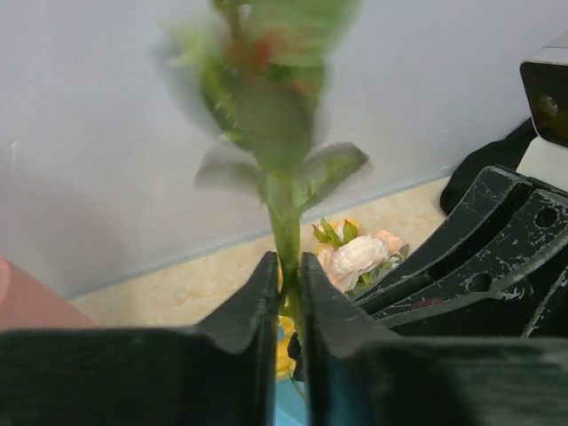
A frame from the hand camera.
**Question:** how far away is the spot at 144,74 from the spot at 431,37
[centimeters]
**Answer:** Just about 35.8 centimeters.

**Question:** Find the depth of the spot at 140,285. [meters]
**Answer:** That's 0.592 meters.

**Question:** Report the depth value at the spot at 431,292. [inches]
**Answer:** That's 5.8 inches.

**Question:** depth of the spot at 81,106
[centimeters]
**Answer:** Its depth is about 41.7 centimeters.

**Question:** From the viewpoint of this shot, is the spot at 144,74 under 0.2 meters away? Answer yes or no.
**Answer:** no

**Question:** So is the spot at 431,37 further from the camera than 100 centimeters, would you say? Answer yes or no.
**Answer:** no

